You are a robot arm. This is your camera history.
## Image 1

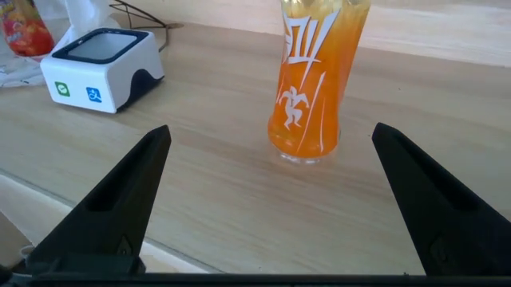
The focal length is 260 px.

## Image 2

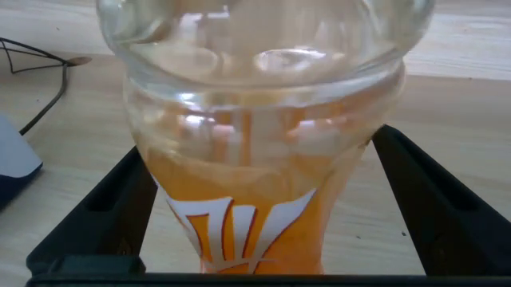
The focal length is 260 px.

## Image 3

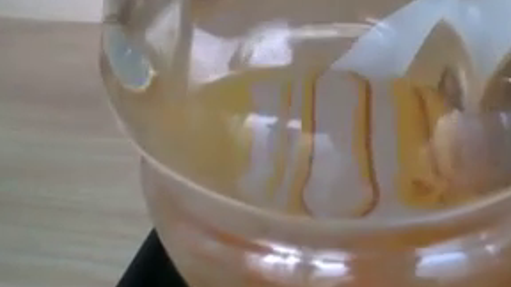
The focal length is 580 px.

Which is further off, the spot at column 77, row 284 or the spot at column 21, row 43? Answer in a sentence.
Comparing the spot at column 21, row 43 and the spot at column 77, row 284, the more distant object is the spot at column 21, row 43.

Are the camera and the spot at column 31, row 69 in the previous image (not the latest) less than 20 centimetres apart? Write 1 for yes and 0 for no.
0

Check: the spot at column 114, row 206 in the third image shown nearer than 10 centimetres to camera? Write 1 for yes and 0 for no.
0

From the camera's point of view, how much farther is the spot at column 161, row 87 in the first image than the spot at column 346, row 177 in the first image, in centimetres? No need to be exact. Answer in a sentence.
Depth-wise, the spot at column 161, row 87 in the first image exceeds the spot at column 346, row 177 in the first image by 13 centimetres.

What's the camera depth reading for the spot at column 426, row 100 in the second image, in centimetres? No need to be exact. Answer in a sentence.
The distance from the camera to the spot at column 426, row 100 in the second image is 34 centimetres.

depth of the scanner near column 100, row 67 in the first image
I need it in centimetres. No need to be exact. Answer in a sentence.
The depth of the scanner near column 100, row 67 in the first image is 28 centimetres.

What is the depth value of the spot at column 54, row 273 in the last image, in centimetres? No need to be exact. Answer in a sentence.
The distance from the camera to the spot at column 54, row 273 in the last image comes out to 28 centimetres.

